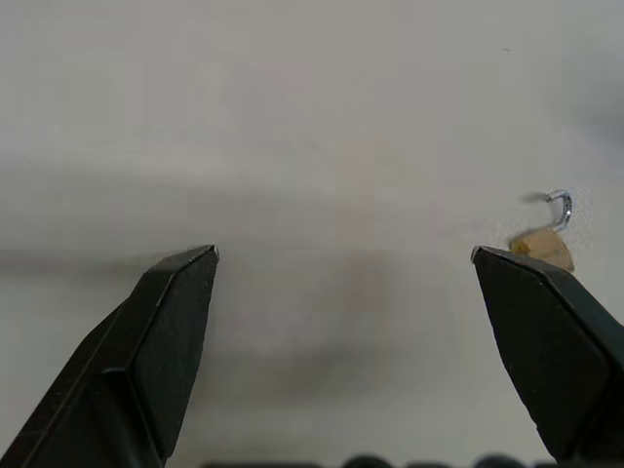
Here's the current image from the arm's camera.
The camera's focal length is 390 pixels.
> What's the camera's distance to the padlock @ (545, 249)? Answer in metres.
The range from the camera to the padlock @ (545, 249) is 0.161 metres.
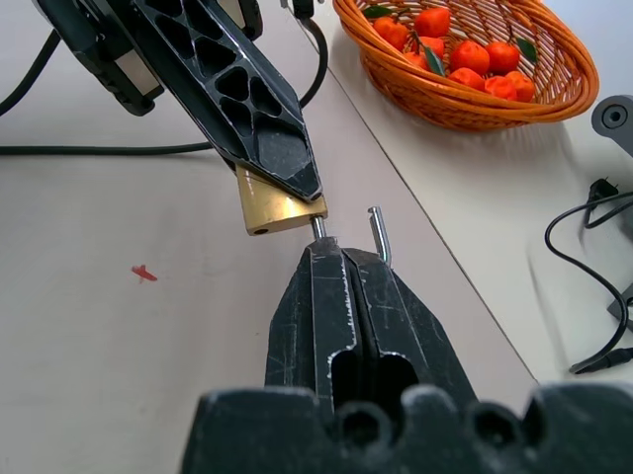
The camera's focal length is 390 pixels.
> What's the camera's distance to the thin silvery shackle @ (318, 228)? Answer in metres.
The range from the camera to the thin silvery shackle @ (318, 228) is 0.111 metres.
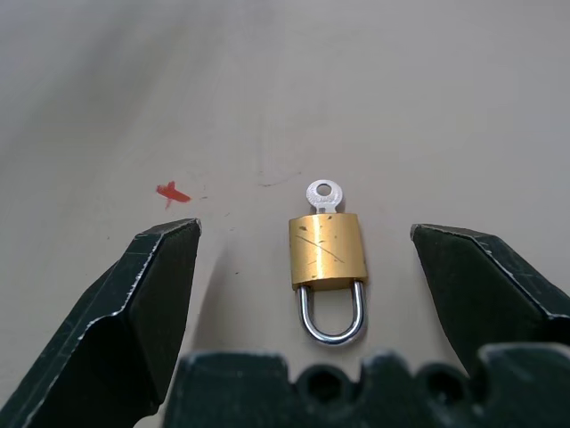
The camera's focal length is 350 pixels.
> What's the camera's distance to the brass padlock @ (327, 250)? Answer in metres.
The range from the camera to the brass padlock @ (327, 250) is 0.104 metres.
